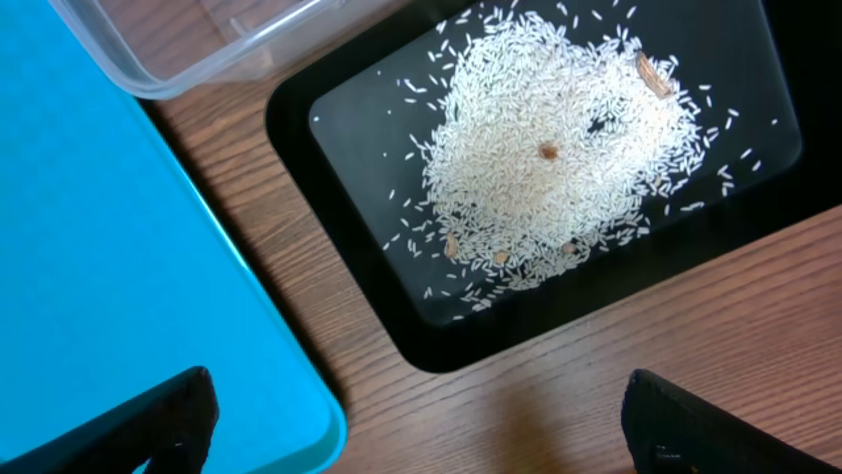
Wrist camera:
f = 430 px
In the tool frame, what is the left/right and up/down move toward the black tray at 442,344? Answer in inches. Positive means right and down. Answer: [0.6, 4.5]
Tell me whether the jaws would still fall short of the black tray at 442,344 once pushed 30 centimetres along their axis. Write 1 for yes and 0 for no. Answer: 0
